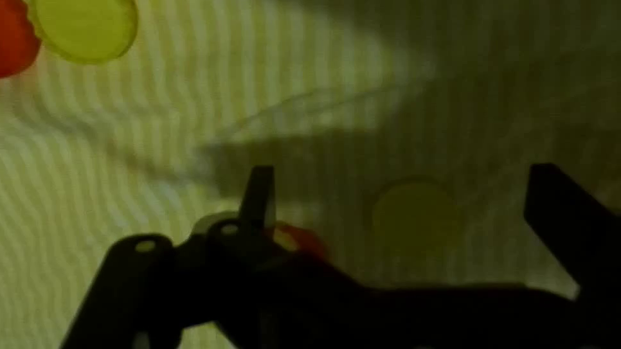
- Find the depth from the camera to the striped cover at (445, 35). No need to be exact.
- Approximately 15 centimeters
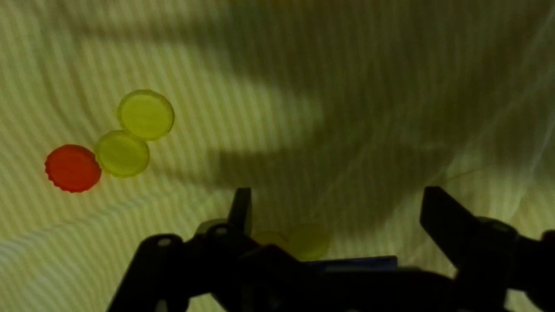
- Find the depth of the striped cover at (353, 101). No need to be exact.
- Approximately 20 centimeters
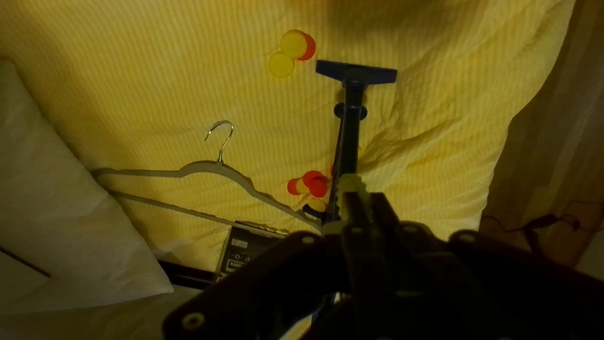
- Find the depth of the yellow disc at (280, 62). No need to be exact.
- Approximately 42 centimeters
